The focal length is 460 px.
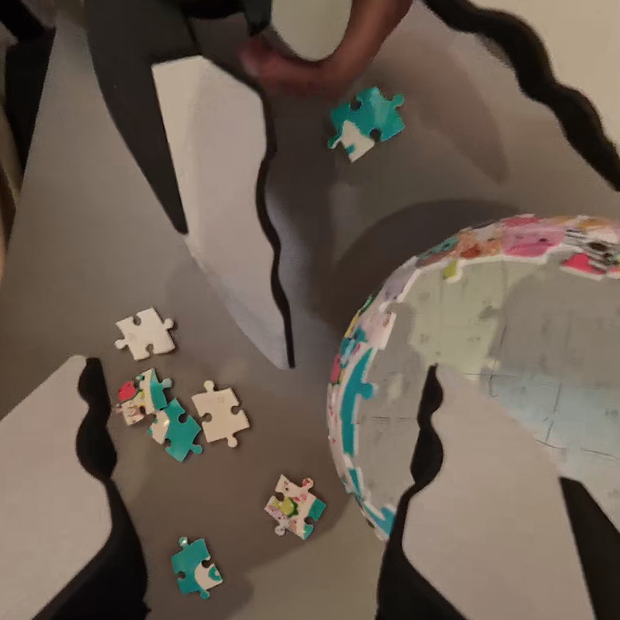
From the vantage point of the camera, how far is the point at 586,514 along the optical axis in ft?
0.254

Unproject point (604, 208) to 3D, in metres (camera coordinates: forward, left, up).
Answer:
(0.234, -0.129, 0.040)

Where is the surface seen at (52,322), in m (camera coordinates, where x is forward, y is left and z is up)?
(0.284, 0.166, -0.011)

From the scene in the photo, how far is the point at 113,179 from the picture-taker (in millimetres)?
283

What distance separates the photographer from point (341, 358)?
0.157 metres

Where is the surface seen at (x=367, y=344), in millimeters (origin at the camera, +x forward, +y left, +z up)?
(144, -16, -13)

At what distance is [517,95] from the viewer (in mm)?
246

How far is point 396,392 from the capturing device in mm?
134

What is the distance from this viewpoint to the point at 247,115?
130 mm

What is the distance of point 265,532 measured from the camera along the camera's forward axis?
0.809ft

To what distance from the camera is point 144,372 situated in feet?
0.872

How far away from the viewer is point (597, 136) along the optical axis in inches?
5.47
